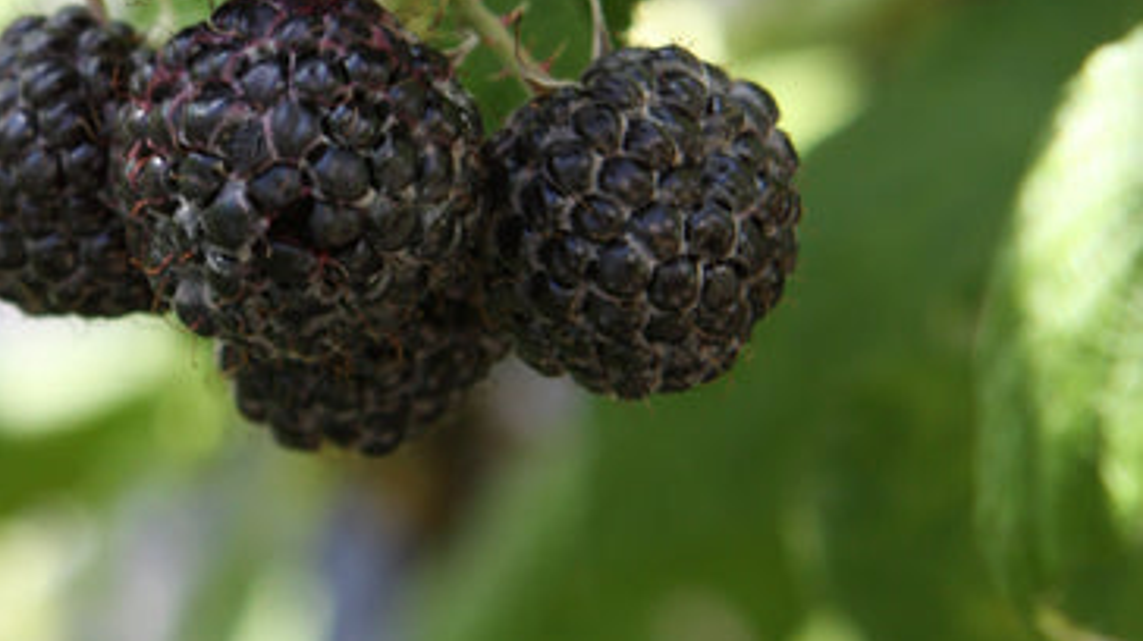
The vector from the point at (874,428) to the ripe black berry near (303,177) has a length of 9 centimetres.
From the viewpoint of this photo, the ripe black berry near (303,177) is 12 centimetres away.
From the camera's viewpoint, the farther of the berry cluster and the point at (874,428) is the point at (874,428).
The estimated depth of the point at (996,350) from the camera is 14 centimetres.
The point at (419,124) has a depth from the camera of 13 centimetres.
